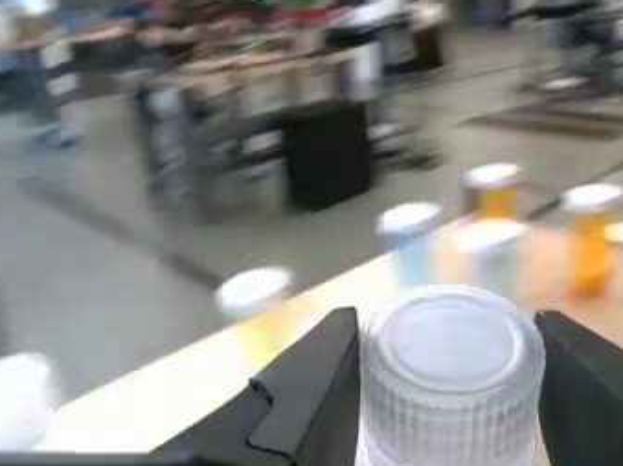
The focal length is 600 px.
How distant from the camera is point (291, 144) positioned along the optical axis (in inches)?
130.87

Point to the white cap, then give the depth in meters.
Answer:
(445,342), 0.096 meters

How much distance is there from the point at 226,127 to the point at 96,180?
1.398 metres

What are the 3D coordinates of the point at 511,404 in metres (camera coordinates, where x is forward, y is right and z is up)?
(0.089, 0.031, -0.027)

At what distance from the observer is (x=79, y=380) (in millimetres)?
2110

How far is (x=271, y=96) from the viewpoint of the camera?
4248mm

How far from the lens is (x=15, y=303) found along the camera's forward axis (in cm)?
273.8

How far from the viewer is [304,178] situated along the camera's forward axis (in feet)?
10.990

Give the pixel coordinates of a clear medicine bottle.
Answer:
[445, 382]

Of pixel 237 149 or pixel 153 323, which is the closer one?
pixel 153 323

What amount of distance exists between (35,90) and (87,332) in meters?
3.065

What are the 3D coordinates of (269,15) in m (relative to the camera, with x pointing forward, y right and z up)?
(3.804, -0.249, 1.362)

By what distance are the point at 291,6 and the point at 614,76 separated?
2848mm

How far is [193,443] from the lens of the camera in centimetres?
6.4

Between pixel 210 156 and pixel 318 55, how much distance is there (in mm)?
922

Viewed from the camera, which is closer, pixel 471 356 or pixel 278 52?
pixel 471 356

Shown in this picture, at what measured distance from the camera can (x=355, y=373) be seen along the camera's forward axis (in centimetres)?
8.9

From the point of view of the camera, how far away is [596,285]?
0.324m

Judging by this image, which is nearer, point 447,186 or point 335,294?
point 335,294
